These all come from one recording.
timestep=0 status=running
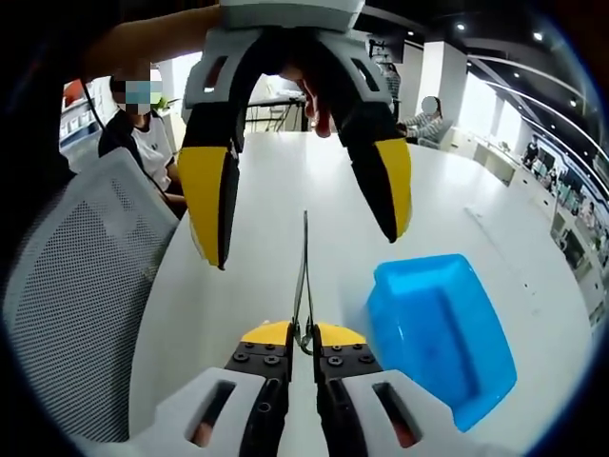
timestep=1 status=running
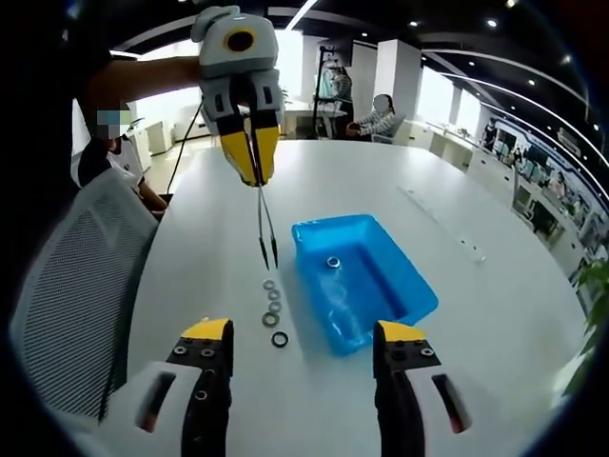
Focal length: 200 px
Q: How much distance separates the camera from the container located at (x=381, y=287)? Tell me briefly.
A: Its depth is about 24.7 cm.
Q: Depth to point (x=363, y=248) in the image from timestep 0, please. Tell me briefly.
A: Point (x=363, y=248) in the image from timestep 0 sits about 25.2 cm away.
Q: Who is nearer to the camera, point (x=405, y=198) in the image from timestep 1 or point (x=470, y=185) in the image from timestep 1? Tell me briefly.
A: Point (x=405, y=198) in the image from timestep 1 is closer to the camera.
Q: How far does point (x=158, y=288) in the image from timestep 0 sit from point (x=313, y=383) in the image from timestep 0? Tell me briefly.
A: Looks like 19.7 cm.
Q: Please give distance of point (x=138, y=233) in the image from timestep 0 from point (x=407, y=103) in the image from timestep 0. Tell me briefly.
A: I get 455.1 cm.
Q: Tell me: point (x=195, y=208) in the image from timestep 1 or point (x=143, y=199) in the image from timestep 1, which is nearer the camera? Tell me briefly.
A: Point (x=195, y=208) in the image from timestep 1 is nearer.
